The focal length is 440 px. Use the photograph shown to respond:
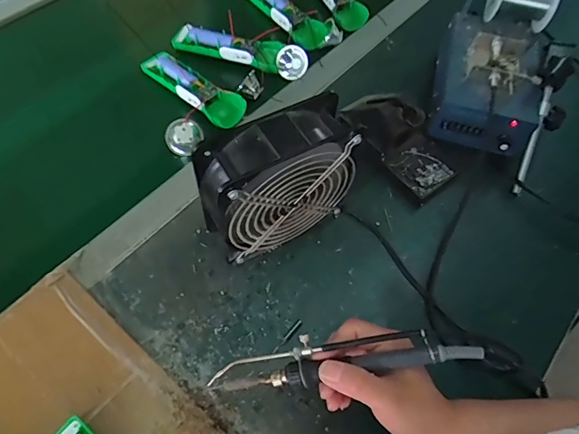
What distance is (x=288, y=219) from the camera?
1.421ft

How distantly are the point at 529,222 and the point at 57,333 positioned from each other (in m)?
0.487

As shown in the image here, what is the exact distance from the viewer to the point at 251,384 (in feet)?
1.142

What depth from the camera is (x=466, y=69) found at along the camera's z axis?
0.470 meters

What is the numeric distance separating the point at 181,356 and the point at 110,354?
6.4cm

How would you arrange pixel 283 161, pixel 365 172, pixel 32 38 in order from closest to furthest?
pixel 283 161 < pixel 365 172 < pixel 32 38

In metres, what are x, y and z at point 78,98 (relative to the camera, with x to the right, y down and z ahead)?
(-0.338, -0.190, 0.709)

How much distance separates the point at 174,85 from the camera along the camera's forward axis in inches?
22.00

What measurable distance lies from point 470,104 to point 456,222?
0.126 metres

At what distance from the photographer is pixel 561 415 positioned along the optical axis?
0.329 m

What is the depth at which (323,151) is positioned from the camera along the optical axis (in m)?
0.373

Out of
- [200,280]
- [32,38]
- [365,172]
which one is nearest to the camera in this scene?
[200,280]

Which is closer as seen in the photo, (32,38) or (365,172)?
(365,172)

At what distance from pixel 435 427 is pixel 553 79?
0.335 metres

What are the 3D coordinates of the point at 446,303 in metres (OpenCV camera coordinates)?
(0.155, 0.086, 0.436)

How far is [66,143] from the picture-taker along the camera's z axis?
0.726 metres

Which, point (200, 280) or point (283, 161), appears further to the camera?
point (200, 280)

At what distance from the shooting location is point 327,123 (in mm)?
398

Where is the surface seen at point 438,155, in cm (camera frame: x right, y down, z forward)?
(17.4, -7.2, 51.4)

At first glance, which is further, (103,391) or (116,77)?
(116,77)

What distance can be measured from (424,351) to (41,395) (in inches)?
12.79

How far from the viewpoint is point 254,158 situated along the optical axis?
359mm

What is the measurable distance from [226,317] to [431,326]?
0.199 m
